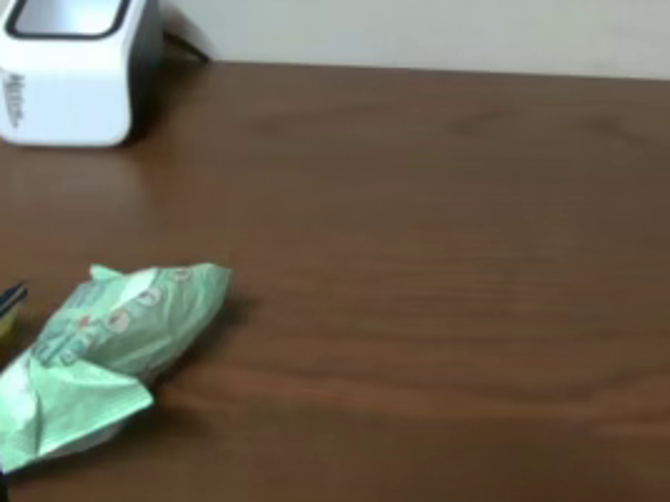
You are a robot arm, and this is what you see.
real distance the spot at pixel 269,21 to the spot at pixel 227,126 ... 10.5 centimetres
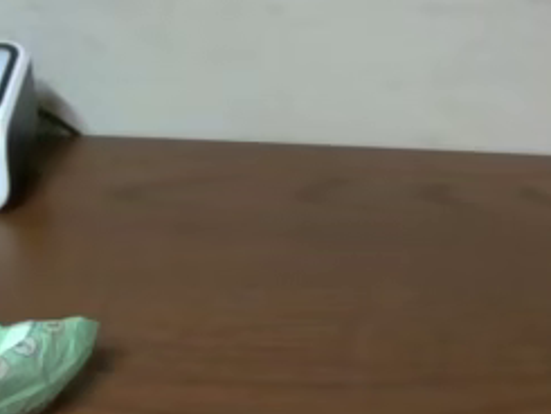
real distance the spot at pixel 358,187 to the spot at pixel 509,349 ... 19.0 centimetres
